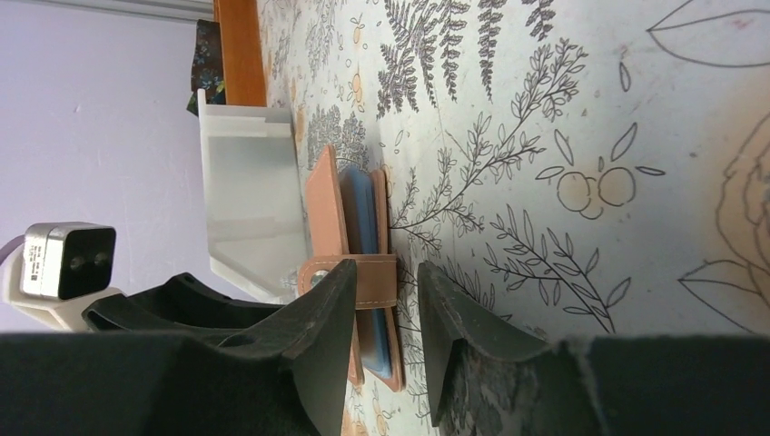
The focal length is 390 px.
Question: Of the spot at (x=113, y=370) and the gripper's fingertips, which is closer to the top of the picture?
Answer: The gripper's fingertips

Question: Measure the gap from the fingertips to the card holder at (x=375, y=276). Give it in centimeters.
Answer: 1.2 cm

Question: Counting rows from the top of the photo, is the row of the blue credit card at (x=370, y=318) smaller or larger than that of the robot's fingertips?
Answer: Larger

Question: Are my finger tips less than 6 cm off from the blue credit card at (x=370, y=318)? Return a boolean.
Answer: True

